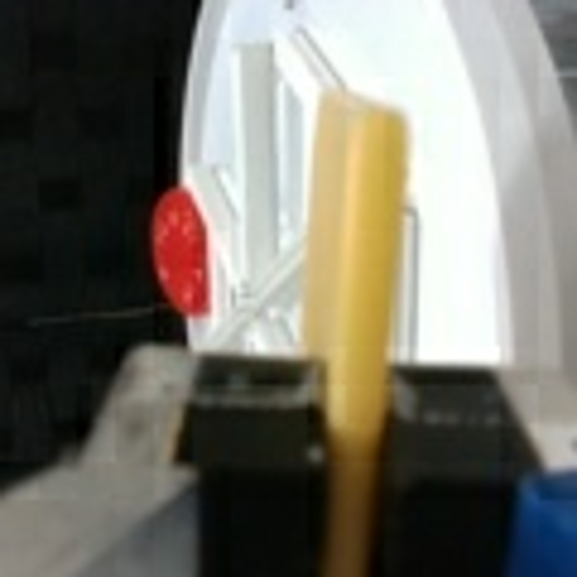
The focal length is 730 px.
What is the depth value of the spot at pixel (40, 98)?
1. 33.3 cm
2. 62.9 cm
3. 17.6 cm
2
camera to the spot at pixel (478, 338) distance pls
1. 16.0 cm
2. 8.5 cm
1
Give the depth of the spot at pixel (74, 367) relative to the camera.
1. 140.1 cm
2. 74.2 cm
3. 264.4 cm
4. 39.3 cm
2
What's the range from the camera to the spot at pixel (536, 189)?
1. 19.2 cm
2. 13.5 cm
2
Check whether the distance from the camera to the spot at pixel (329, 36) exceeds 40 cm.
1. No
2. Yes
1
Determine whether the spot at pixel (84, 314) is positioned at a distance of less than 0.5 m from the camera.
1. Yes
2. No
2
